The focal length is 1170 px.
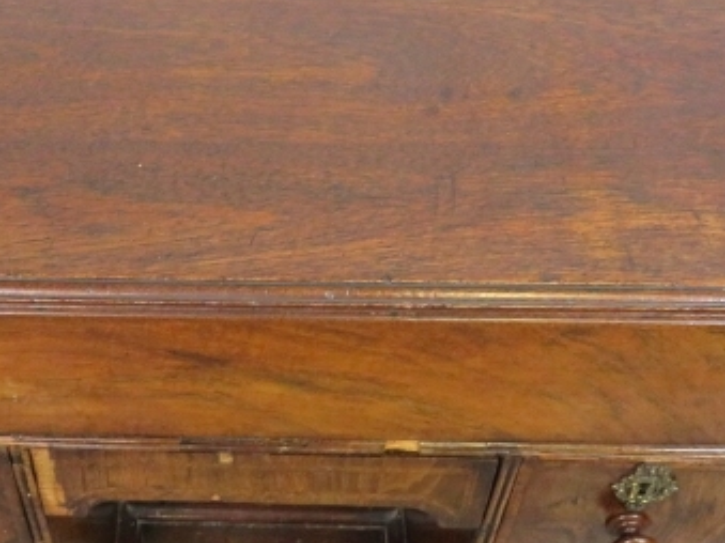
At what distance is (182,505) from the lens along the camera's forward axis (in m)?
1.51

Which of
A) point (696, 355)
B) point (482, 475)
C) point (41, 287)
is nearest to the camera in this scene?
point (41, 287)

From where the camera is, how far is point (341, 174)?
772 mm

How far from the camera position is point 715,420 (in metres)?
0.88

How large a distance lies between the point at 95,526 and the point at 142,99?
674 mm

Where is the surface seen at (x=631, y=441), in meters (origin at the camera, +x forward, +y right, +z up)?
(0.90, 0.20, -0.13)

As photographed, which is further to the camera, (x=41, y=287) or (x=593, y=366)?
(x=593, y=366)

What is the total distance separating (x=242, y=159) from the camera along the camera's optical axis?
0.78 metres

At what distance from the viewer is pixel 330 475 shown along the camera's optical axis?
38.5 inches

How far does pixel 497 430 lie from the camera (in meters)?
0.89

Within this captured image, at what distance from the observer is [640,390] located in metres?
0.85

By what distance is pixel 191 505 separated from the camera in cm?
151

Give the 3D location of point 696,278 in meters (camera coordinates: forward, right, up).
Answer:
(0.74, 0.20, 0.00)

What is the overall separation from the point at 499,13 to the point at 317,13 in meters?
0.14

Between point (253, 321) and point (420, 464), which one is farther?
point (420, 464)

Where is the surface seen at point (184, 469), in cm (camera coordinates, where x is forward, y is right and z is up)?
(94, -14, -16)

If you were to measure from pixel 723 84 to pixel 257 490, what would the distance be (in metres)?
0.48

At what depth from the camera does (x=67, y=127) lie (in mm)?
786

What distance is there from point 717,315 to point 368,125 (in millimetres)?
257

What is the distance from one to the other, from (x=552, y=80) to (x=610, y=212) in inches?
5.3

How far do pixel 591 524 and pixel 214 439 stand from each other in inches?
13.2

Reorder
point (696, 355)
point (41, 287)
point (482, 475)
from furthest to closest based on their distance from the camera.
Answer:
point (482, 475) → point (696, 355) → point (41, 287)
